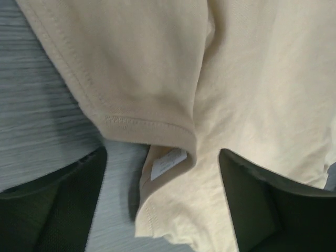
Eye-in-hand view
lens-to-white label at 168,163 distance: 15.6 centimeters
